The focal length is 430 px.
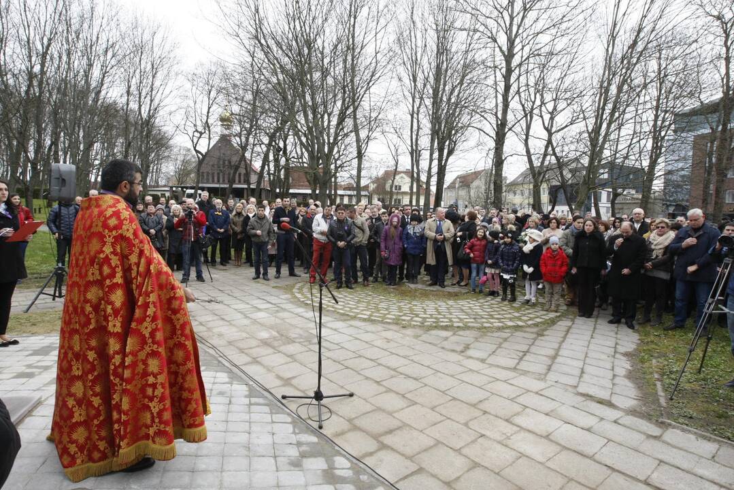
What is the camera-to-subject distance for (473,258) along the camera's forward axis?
31.1 ft

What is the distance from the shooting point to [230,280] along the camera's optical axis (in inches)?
397

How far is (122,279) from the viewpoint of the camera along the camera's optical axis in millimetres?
2553

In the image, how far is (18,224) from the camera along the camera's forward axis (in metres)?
5.60

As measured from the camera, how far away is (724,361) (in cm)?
552

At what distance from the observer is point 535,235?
8.63 meters

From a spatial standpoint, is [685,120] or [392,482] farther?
[685,120]

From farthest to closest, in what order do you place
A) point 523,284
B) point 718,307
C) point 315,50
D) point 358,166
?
point 358,166
point 315,50
point 523,284
point 718,307

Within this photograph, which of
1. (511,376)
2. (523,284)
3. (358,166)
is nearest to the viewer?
(511,376)

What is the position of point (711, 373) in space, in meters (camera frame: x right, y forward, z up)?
(4.09, 5.07, -1.52)

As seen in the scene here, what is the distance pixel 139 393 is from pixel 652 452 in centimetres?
366

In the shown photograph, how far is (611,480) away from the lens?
2.89 m

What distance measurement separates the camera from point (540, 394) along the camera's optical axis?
4.22 m

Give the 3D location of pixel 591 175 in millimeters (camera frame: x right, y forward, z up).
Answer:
(7345, 13977, 2281)

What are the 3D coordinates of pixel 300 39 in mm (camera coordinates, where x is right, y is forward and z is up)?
(-2080, 13328, 6421)

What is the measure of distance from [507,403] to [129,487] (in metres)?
3.08

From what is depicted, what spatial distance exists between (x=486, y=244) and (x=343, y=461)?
7.06 meters

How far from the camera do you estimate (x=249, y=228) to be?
10.4 m

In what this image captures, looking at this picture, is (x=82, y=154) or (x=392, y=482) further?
(x=82, y=154)

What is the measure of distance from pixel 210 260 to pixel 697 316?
11712mm

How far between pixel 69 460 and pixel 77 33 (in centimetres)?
1802

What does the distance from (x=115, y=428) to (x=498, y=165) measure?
17.3 meters

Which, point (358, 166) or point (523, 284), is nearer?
point (523, 284)
